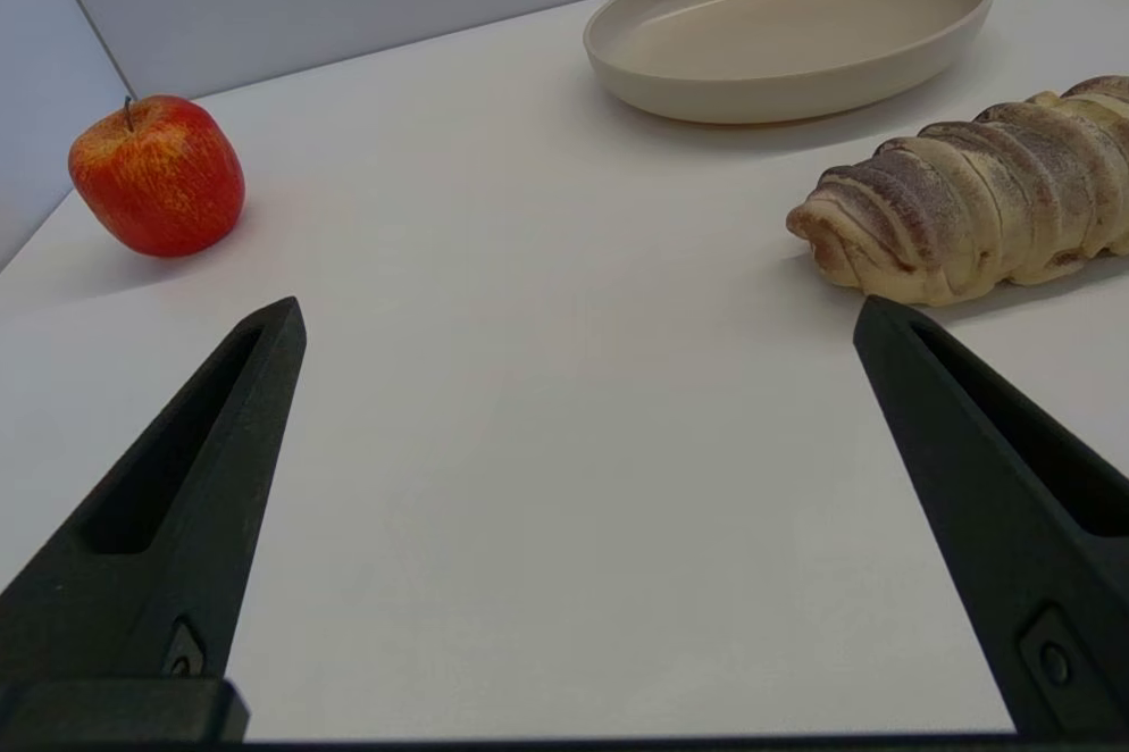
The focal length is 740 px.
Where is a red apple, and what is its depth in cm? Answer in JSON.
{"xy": [157, 180], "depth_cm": 35.7}
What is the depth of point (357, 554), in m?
0.222
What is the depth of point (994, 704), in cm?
15.5
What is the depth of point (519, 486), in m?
0.229
